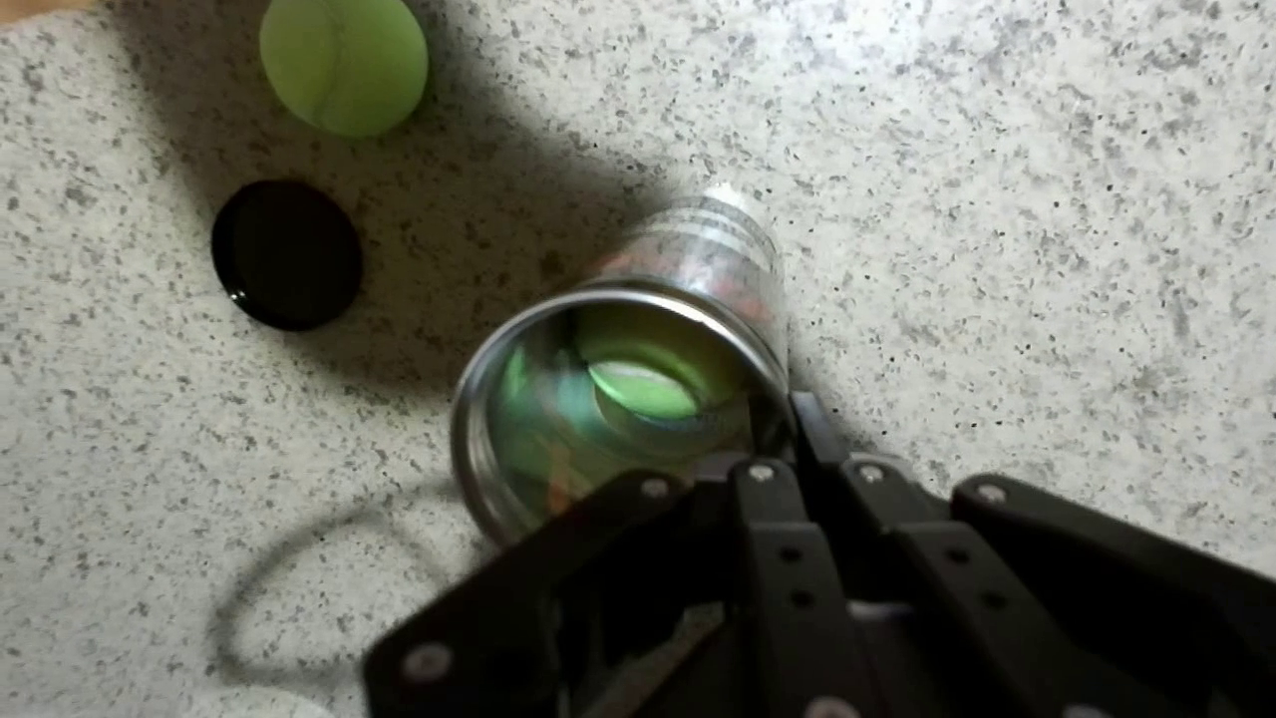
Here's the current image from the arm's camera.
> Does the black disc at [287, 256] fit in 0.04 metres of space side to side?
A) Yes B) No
B
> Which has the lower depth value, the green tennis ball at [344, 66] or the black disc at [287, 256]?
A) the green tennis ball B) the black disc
A
